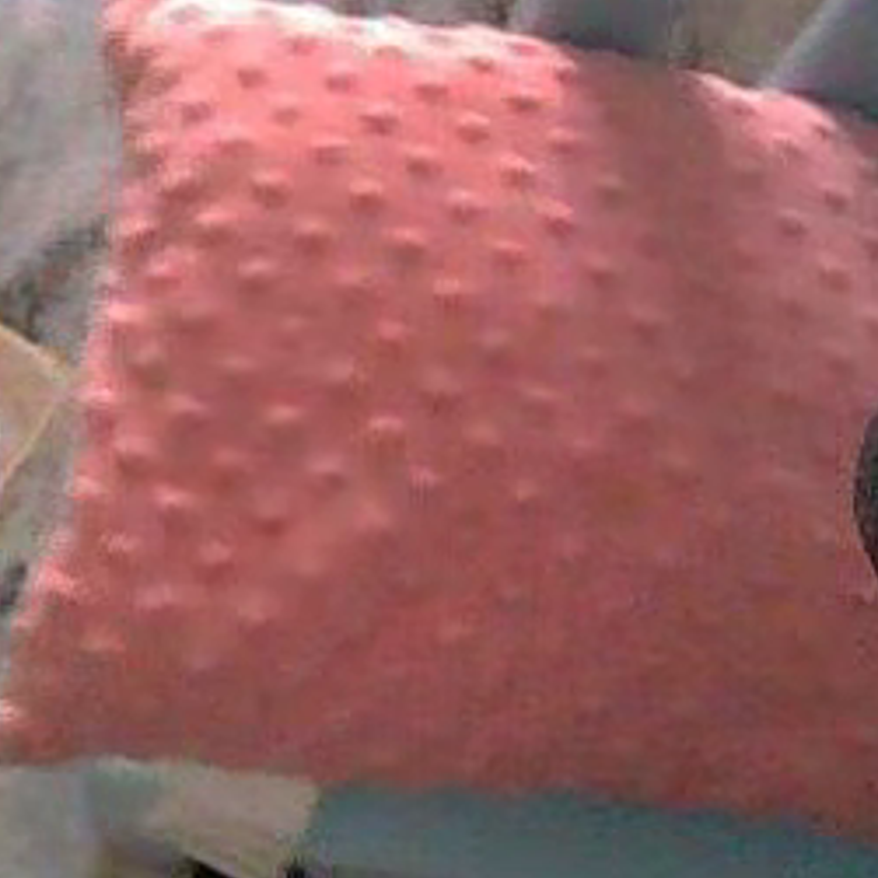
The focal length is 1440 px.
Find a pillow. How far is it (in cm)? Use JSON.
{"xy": [610, 435], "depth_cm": 38.5}
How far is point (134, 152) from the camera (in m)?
0.420
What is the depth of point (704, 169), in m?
0.417
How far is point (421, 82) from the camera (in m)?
0.421
